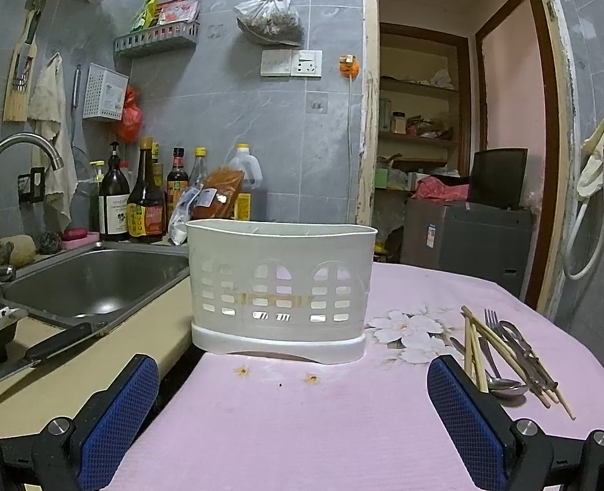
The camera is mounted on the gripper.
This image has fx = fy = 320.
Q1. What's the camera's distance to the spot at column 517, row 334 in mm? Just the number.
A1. 345

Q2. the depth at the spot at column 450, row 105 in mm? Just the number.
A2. 1980

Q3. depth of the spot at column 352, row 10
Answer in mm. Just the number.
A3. 765

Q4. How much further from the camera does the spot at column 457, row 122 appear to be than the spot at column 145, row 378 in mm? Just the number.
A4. 1852

